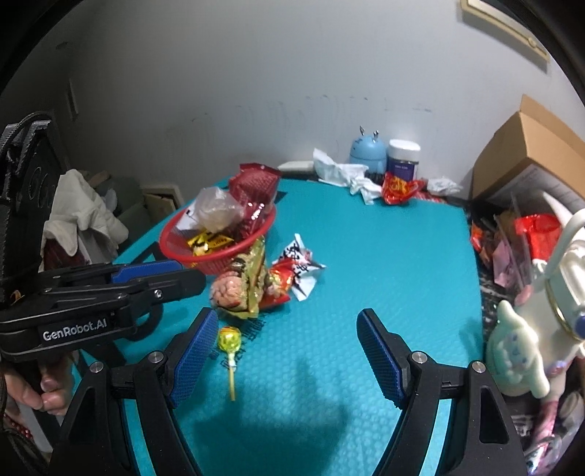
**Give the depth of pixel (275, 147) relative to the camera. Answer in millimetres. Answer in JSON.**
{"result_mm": 573}

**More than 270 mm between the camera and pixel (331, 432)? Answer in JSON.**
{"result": false}

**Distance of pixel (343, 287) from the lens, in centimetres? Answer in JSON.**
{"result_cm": 26.1}

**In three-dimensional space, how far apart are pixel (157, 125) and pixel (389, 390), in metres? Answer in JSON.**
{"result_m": 1.027}

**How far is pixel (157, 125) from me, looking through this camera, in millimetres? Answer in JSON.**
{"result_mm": 704}

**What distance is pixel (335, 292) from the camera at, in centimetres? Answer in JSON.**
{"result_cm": 25.7}

